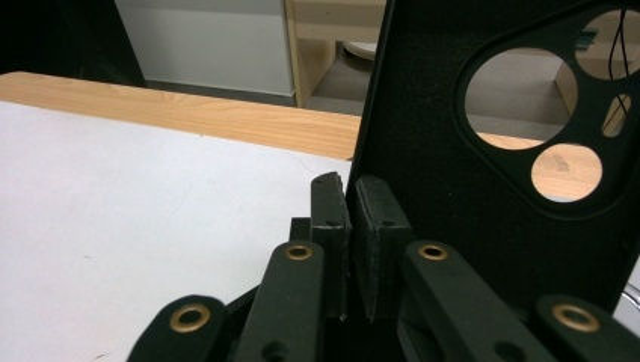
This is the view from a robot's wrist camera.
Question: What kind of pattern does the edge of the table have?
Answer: The edge of the table has a light wood-grain pattern.

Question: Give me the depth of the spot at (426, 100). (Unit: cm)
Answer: 10.9

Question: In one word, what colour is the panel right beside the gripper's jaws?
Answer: Black

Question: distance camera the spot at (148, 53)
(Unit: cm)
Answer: 152.6

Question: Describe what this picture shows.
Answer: A black gripper with brass-coloured rings at its joints reaches over a white surface with a wooden edge, next to an upright black panel with round holes cut in it.

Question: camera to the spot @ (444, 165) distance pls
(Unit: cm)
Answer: 11.5

